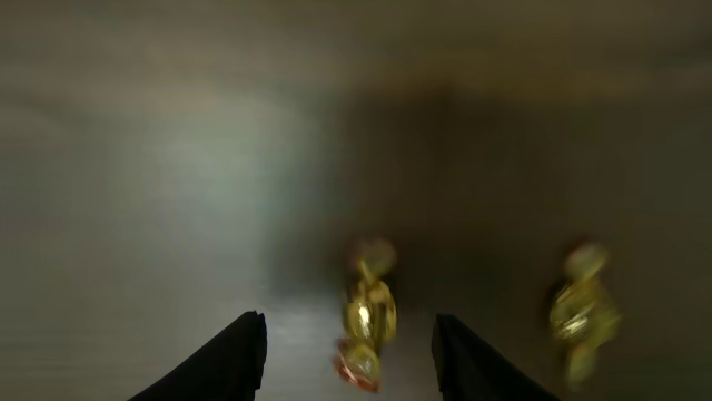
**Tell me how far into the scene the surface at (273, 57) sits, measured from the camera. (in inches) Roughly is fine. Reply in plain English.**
Along the camera's viewing axis, the surface at (273, 57) is 5 inches out.

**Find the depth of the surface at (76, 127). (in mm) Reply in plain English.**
The surface at (76, 127) is at a depth of 138 millimetres.

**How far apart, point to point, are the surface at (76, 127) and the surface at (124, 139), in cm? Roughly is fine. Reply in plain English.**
Between the surface at (76, 127) and the surface at (124, 139), the distance is 2 centimetres.

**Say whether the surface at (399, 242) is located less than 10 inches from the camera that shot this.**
yes

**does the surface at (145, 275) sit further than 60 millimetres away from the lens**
yes

